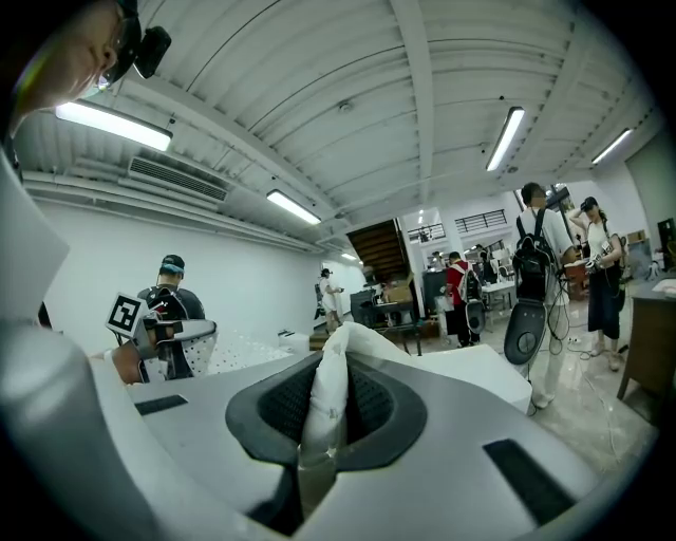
Query: From the viewpoint of this shot, is pixel column 372, row 314 under 1 metre away? Answer yes or no.
Result: No
Query: Can you estimate how far pixel column 327, row 194 is from pixel column 372, row 314? Give it in metres. Round it. Tell me briefly.
Result: Somewhere around 2.3 metres.
Query: Can you estimate how far pixel column 231, row 265 is from pixel column 363, row 271? Give it in metres. Round it. Tell me briefly.
Result: Roughly 3.4 metres in a straight line.
Query: I'd like to know how much farther pixel column 231, row 265 is than pixel column 227, row 187 from where the camera is. Give it in metres. Round it. Tell me briefly.
Result: by 0.6 metres
Query: Pixel column 302, row 149 is how far from the camera? Give it in metres. Round it. Tell me briefly.
Result: About 1.6 metres from the camera.
Query: Which one is more distant from the lens: pixel column 373, row 297 or pixel column 363, row 271? Tell me briefly.
Result: Pixel column 363, row 271, I'd say.
Query: Give me the range from the camera to pixel column 327, row 194. Give it in metres. Round it. Tell me briefly.
Result: Estimated at 2.6 metres.
